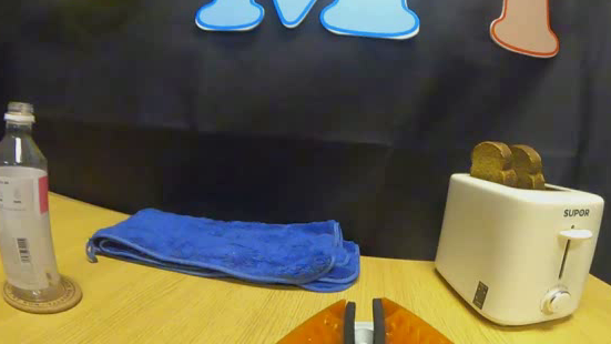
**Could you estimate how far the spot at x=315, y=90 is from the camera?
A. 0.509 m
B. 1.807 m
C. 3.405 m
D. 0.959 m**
A. 0.509 m

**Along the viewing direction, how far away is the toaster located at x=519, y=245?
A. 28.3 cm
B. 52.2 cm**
A. 28.3 cm

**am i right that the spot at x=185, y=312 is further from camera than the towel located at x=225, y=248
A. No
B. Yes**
A. No

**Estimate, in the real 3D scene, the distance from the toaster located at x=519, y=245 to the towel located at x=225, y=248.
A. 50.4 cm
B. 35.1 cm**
B. 35.1 cm

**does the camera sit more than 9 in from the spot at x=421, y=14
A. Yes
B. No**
A. Yes

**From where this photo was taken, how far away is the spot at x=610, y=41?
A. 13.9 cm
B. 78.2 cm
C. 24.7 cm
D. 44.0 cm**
D. 44.0 cm

